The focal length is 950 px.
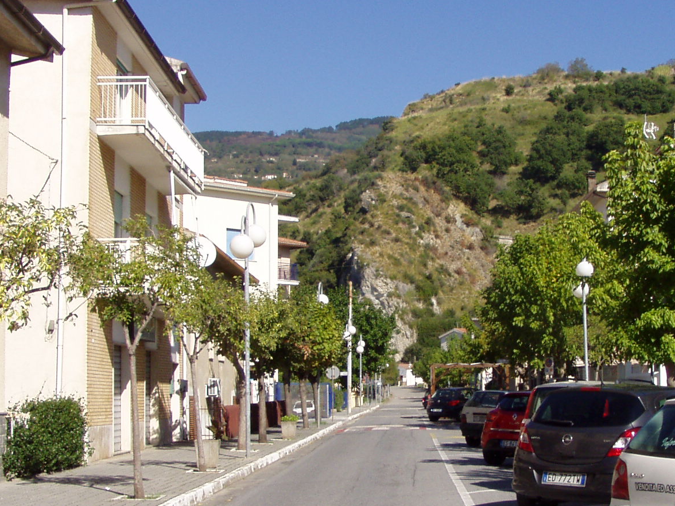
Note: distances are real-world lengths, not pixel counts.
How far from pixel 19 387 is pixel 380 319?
57.2m

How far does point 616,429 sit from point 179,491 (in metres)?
7.18

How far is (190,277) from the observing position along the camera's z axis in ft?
48.3

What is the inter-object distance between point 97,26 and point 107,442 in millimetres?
9266

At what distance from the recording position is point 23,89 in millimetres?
21529

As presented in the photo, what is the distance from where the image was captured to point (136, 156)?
24076 millimetres

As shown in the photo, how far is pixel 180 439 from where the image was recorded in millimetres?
29380

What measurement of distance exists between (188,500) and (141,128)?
1016cm

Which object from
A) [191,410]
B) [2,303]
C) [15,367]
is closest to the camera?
[2,303]

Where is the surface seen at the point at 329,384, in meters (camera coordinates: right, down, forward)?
(-0.43, 7.42, 53.59)

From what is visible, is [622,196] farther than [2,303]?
Yes

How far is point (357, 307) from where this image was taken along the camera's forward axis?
73.6 metres

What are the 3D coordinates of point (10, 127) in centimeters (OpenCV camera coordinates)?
(-707, -271, 2158)

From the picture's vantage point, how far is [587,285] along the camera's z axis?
91.5 feet

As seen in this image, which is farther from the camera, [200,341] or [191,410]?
[191,410]

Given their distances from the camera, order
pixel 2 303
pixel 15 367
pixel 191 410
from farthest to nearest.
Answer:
1. pixel 191 410
2. pixel 15 367
3. pixel 2 303

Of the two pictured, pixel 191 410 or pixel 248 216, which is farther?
pixel 191 410

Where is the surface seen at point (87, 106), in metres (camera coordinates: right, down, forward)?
(-5.41, -3.15, 21.50)

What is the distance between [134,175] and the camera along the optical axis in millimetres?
25287

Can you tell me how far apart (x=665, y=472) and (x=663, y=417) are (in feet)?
1.94

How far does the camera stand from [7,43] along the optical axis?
16.3 metres

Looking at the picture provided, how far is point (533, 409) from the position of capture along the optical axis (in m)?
12.3

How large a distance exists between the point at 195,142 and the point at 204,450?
11.9 meters
